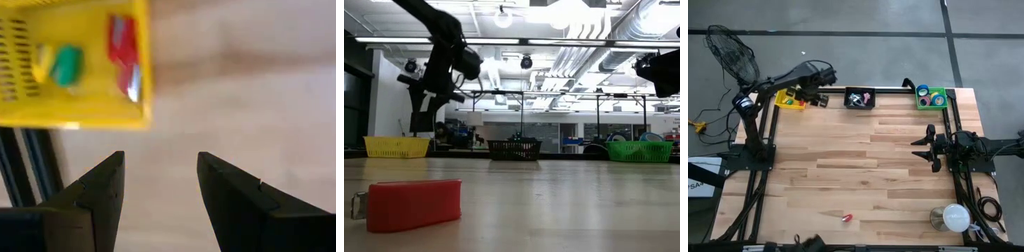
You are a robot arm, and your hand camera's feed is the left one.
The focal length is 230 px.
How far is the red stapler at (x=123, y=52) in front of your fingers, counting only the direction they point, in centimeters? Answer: Approx. 9.9 cm
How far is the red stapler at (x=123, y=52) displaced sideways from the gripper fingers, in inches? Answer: Left 1.0 in
